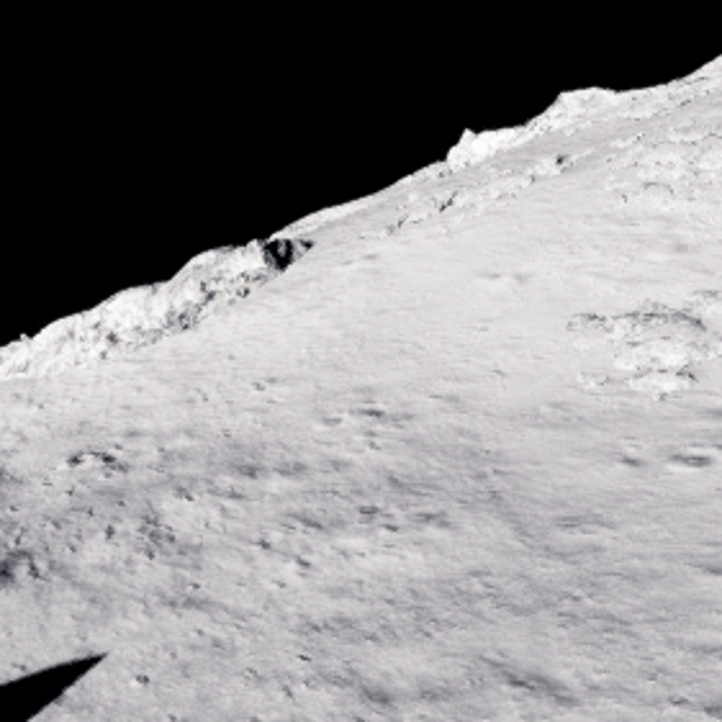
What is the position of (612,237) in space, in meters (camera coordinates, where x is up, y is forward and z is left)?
(4.25, 27.94, -8.12)

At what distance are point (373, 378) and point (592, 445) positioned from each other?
7.79 meters

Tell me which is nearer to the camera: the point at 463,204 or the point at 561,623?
the point at 561,623

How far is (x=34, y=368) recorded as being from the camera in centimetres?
3737

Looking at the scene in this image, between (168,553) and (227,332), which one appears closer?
(168,553)

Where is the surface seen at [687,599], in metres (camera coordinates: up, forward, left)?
(-2.95, 12.41, -4.18)

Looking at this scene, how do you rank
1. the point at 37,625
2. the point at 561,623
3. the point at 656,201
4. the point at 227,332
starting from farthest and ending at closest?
1. the point at 227,332
2. the point at 656,201
3. the point at 37,625
4. the point at 561,623

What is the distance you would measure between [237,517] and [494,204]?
832 inches

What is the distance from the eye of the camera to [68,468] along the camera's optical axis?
23334mm

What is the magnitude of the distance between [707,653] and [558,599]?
7.42 ft

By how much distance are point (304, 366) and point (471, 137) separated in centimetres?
3154

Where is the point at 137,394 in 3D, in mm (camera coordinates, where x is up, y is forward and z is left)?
(-1053, 29142, 7980)

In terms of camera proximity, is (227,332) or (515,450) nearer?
(515,450)

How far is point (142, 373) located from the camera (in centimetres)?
3162

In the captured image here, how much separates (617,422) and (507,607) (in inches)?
254

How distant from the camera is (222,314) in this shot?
35580 millimetres

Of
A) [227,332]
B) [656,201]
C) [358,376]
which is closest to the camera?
[358,376]

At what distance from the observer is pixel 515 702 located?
11.1 metres

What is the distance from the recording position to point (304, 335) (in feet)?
96.7

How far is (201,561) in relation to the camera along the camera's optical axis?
54.2 feet

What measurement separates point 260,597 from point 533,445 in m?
6.62

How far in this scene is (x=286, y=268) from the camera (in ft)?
126

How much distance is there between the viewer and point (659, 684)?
10.9m
